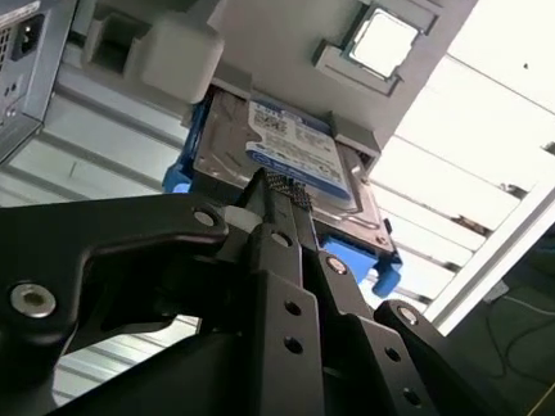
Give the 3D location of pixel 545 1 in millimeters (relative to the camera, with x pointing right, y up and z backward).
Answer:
(169, 130, -338)

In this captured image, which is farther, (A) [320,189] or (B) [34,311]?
(A) [320,189]

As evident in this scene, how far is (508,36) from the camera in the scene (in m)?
0.35

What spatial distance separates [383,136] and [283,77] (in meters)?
0.08

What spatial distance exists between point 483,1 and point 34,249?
0.34 m

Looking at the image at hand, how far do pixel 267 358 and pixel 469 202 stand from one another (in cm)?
36.7

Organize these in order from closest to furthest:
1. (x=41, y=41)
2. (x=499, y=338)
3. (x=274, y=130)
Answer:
(x=274, y=130)
(x=41, y=41)
(x=499, y=338)

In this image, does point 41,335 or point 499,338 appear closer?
point 41,335

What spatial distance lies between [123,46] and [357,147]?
0.533 feet

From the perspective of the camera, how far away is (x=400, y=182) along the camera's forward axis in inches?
15.73

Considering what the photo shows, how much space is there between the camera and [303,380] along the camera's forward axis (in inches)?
2.98

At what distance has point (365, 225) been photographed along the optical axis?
0.25 metres

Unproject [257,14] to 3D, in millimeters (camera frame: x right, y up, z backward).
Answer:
(-13, 123, -329)

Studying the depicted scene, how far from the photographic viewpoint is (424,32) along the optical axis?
1.073 feet

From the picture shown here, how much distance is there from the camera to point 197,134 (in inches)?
10.25

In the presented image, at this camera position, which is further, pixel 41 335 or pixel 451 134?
pixel 451 134

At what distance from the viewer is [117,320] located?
98 mm

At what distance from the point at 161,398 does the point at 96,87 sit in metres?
0.33

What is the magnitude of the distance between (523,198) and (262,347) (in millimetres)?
384

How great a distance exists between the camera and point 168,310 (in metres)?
0.10

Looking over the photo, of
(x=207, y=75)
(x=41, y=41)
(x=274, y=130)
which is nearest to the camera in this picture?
(x=207, y=75)

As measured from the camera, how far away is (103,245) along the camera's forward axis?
87 millimetres

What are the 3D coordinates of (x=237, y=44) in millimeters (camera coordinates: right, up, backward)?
(-27, 107, -337)
